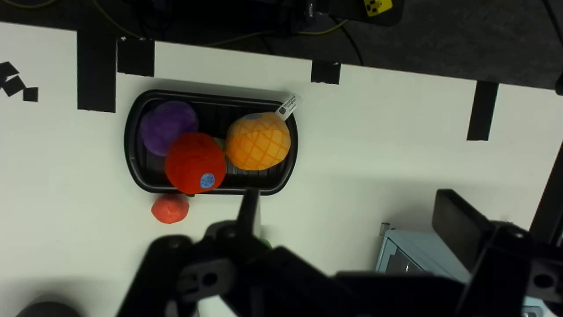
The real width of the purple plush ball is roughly 5.0cm.
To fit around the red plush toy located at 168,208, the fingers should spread 5.3cm.
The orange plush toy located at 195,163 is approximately 7.8cm in width.
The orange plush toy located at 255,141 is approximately 9.4cm in width.
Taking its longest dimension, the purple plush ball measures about 8.5cm.
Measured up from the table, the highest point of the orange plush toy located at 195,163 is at 10.9cm.
